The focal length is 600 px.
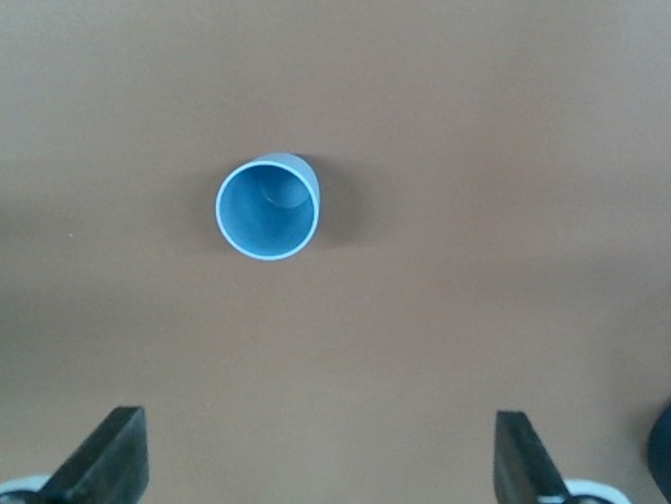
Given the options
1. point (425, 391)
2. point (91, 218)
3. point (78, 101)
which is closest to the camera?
point (78, 101)

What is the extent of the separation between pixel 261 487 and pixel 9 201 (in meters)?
0.391

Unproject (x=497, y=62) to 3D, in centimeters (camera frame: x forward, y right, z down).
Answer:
(50.4, 14.2, -16.7)

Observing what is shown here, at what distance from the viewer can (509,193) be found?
0.542m

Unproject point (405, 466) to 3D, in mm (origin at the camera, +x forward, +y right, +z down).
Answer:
(646, 75, 228)

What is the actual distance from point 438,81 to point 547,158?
123 mm

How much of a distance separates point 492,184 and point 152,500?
0.500 meters

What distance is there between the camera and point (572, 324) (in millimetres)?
580

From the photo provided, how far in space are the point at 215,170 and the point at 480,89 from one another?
0.829 ft

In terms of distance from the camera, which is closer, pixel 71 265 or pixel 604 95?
pixel 604 95

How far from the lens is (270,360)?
61.3 centimetres

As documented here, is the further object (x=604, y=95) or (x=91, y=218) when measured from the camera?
(x=91, y=218)

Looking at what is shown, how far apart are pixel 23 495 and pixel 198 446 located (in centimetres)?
56.4

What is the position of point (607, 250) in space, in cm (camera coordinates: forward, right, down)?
(55.3, 26.0, -0.1)

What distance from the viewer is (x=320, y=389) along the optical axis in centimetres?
62.1

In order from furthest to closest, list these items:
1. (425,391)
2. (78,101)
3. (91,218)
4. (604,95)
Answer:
(425,391)
(91,218)
(78,101)
(604,95)

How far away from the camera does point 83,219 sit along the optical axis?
576mm

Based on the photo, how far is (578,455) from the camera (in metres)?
0.629

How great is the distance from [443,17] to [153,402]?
0.477m

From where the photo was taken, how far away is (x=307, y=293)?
23.11 inches

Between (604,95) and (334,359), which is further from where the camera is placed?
(334,359)

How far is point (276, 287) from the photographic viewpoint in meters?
0.586

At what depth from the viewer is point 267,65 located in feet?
1.698
